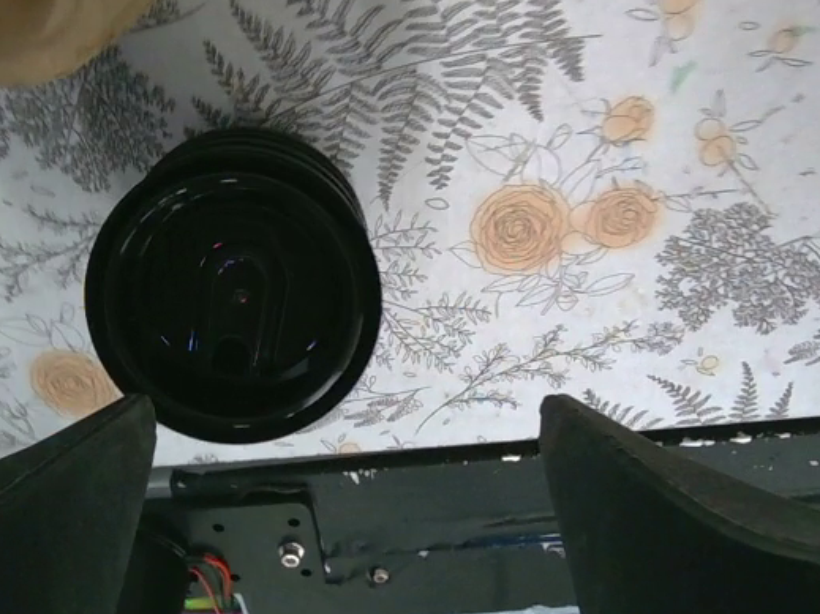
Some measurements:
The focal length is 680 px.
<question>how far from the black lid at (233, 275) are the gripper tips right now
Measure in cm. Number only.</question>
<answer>8.5</answer>
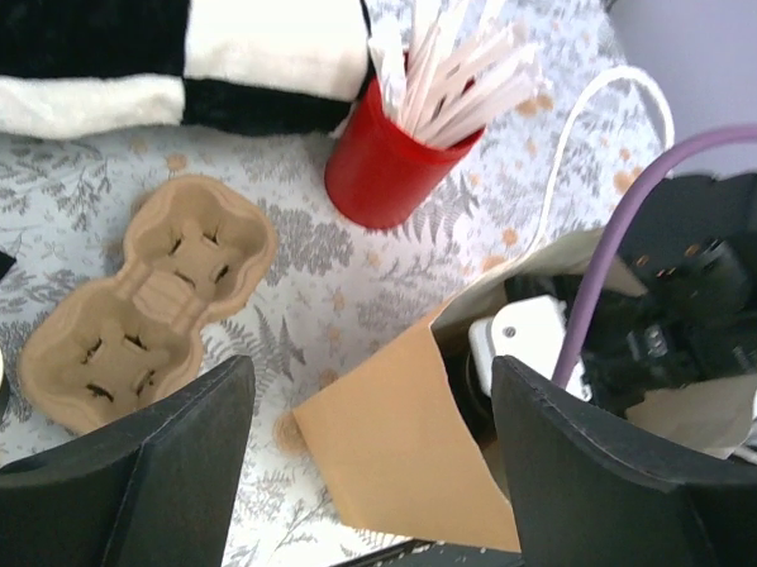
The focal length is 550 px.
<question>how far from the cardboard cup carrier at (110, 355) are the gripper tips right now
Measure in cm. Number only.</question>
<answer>33.7</answer>
